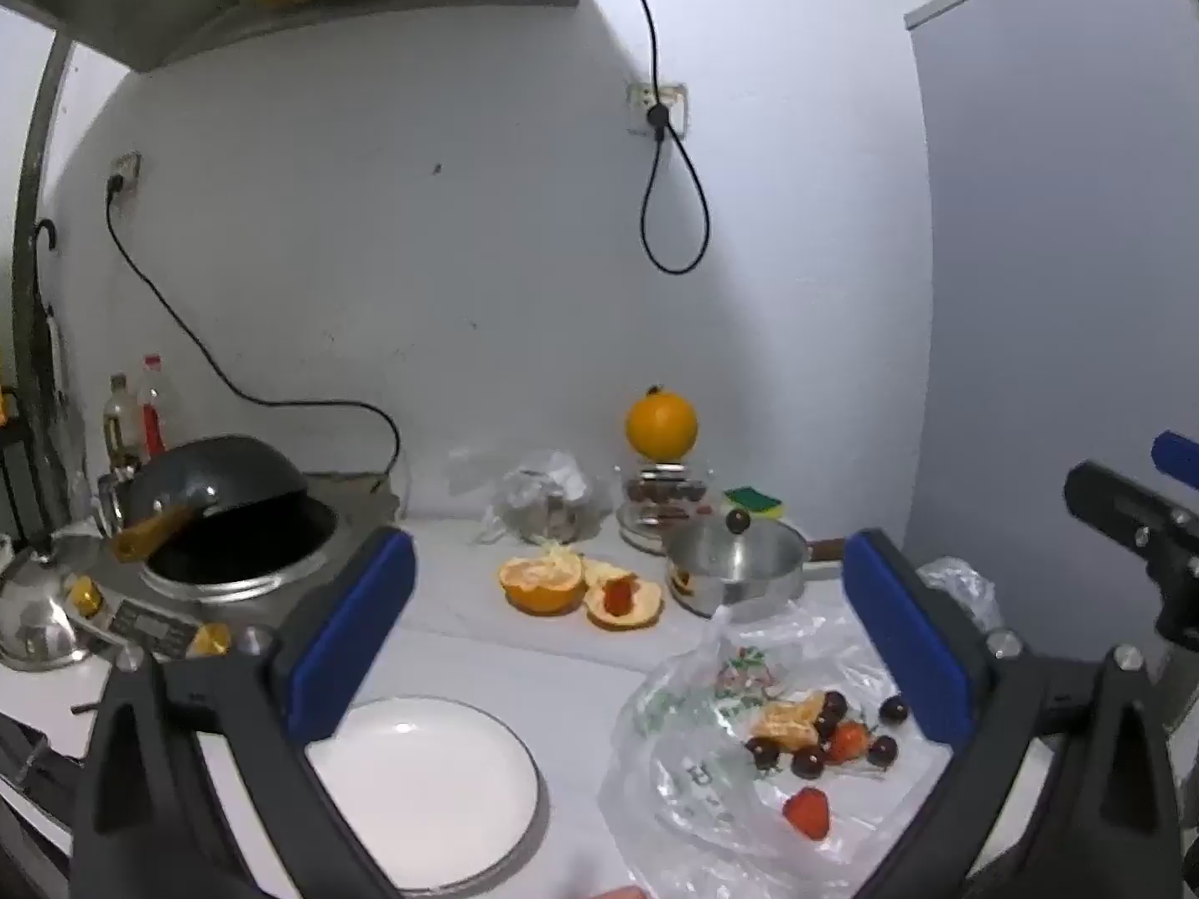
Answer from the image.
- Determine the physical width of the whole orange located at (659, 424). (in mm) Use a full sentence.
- Side to side, the width of the whole orange located at (659, 424) is about 92 mm.
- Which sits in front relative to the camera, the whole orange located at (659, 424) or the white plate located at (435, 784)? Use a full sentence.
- Between the whole orange located at (659, 424) and the white plate located at (435, 784), the one that comes first in depth is the white plate.
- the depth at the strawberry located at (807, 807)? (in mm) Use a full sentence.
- From where the picture was taken, the strawberry located at (807, 807) is about 242 mm away.
